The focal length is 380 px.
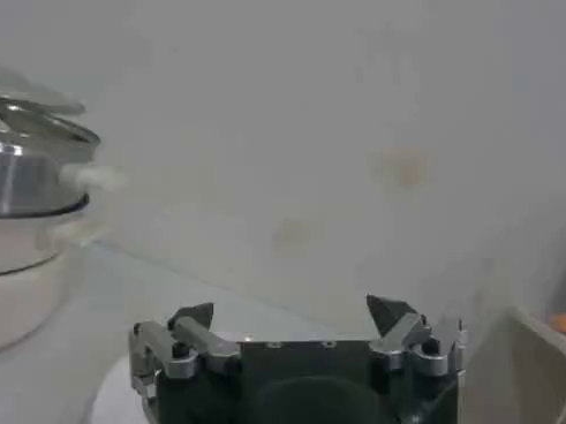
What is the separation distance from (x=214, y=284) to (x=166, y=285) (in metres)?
0.096

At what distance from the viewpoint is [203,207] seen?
67.0 centimetres

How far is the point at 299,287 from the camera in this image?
2.280 feet

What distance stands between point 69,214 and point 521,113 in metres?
0.690

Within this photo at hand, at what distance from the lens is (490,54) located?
24.36 inches

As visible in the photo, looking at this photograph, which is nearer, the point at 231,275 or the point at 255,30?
the point at 255,30

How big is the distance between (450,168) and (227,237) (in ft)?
1.338

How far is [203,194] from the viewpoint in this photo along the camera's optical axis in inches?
26.23

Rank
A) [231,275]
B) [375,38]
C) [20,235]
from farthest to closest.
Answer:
[231,275]
[375,38]
[20,235]

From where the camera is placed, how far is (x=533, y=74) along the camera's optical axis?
62.4cm

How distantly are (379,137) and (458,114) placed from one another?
0.135 m

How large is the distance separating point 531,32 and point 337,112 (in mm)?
334

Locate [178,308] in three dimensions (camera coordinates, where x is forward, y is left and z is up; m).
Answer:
(0.570, 0.161, -0.147)

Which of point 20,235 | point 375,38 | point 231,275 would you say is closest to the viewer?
point 20,235

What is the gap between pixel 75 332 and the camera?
0.435 metres

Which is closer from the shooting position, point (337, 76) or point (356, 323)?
point (337, 76)

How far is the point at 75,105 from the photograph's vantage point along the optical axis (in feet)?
2.150

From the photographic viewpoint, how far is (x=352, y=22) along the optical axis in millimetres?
611

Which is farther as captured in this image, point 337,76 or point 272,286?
point 272,286

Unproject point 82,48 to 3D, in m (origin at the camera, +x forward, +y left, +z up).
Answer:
(0.644, 0.349, 0.283)

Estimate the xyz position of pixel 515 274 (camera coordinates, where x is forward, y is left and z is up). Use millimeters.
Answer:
(692, -427, -115)

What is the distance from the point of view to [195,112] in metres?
0.644

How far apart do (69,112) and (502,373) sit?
0.937m
